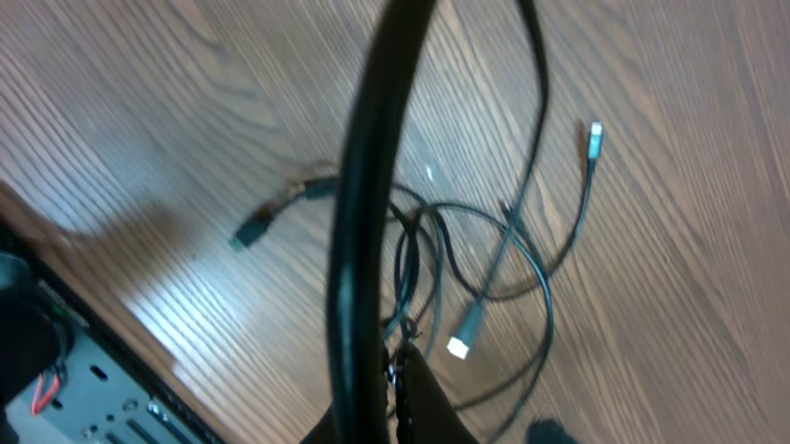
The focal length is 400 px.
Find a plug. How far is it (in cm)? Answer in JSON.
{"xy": [459, 345], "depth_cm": 37.9}
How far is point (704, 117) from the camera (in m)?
0.359
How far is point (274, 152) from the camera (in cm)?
30.8
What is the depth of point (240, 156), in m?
0.305
